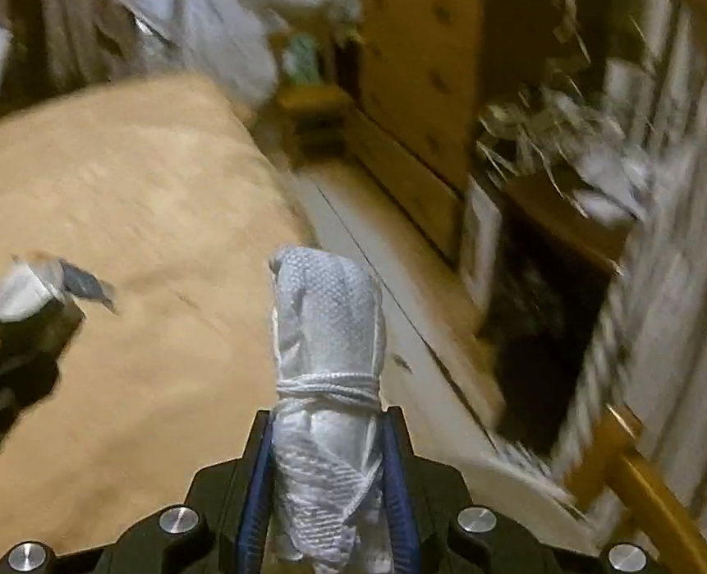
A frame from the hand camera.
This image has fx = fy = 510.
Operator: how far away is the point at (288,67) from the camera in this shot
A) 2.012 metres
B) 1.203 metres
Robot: A)
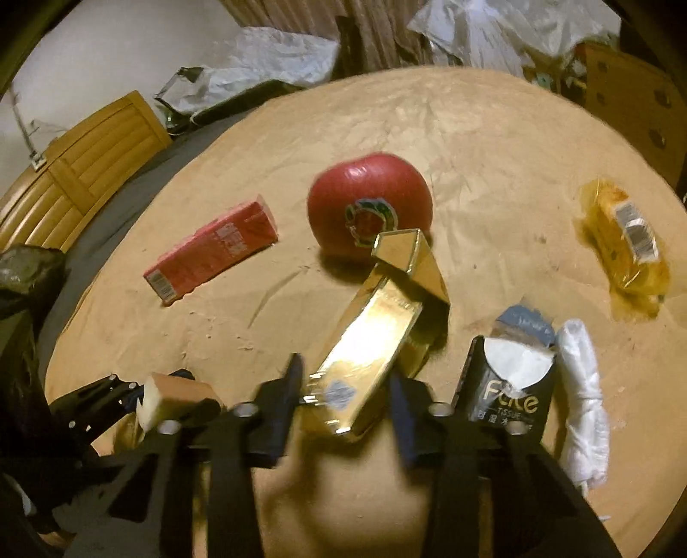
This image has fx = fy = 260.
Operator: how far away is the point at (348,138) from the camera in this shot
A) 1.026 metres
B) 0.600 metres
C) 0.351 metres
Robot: C)
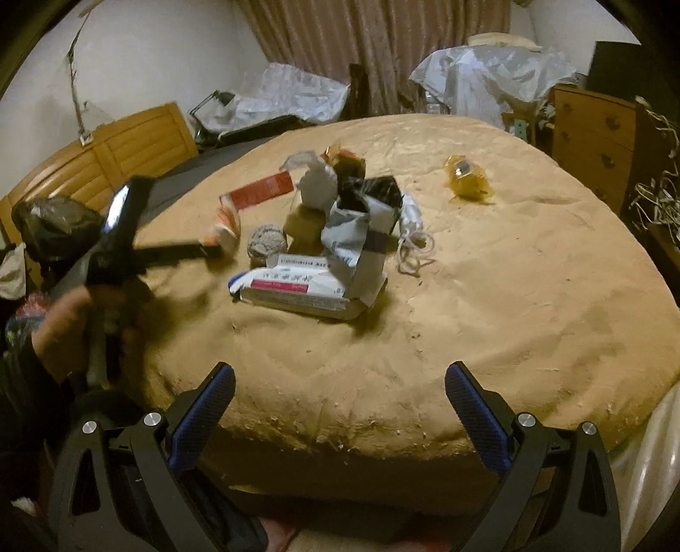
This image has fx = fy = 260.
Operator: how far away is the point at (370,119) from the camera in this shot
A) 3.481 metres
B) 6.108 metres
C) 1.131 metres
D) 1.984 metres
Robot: C)
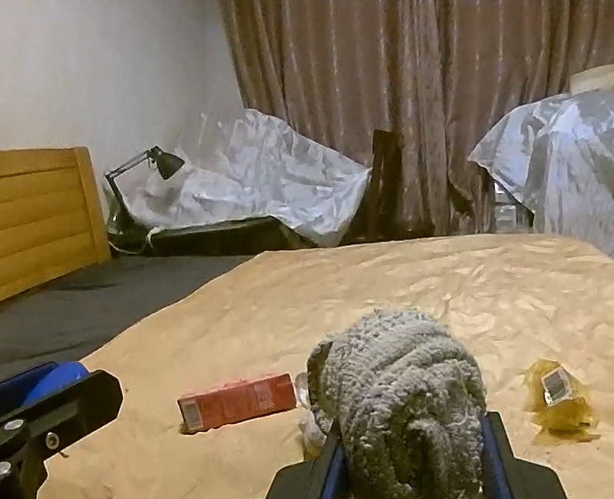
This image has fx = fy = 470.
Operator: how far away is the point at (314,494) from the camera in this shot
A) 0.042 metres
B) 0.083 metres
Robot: B)
